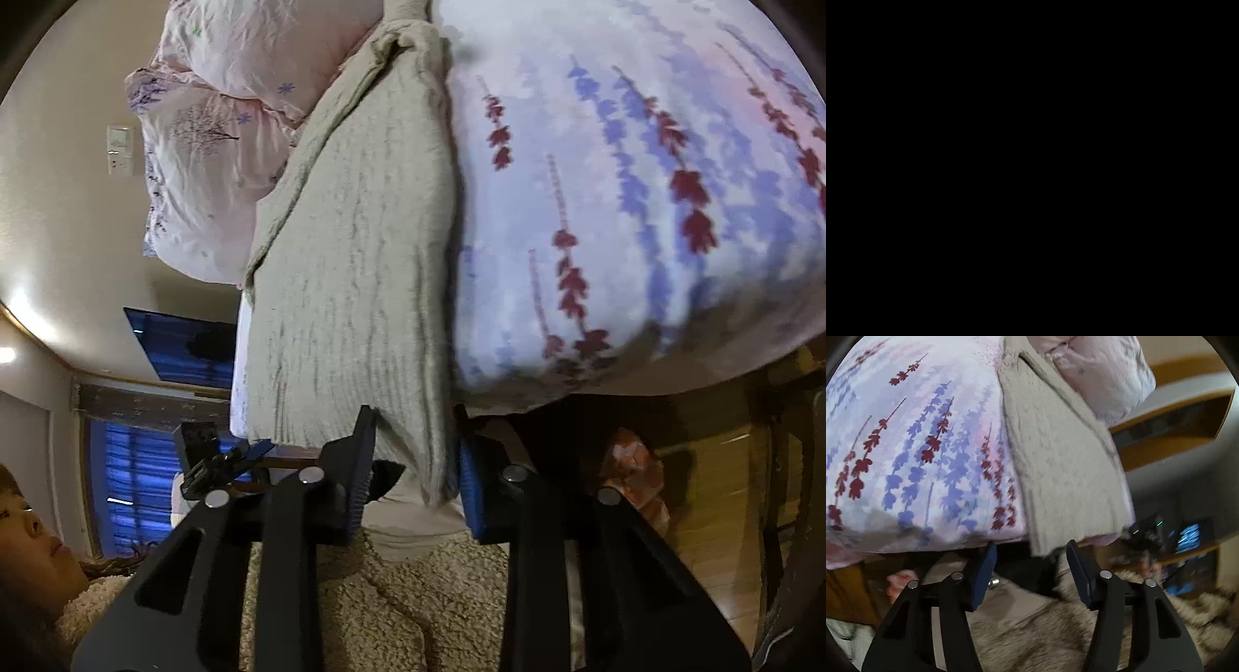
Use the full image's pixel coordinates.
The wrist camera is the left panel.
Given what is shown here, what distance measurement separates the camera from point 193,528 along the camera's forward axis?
0.053 m

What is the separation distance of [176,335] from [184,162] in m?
0.973

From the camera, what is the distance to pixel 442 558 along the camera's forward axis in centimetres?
21.8

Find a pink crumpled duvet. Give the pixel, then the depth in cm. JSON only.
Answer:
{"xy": [217, 155], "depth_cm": 43.5}

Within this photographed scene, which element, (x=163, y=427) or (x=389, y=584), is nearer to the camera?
(x=389, y=584)

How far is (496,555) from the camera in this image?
20.5 cm

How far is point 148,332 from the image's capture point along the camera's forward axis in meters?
1.075

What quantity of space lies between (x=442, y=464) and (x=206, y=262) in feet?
2.701

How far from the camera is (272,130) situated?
438 millimetres

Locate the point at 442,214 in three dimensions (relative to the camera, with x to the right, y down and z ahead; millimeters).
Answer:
(11, -44, 105)

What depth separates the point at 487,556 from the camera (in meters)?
0.207

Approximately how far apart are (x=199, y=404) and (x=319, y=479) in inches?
160.34

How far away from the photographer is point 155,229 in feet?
1.957

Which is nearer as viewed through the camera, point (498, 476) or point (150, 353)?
point (498, 476)

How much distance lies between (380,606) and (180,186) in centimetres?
74.9

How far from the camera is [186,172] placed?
44.1cm

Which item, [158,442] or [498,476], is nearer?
[498,476]

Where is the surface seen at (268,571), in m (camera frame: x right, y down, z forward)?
(-0.029, 0.046, 0.046)
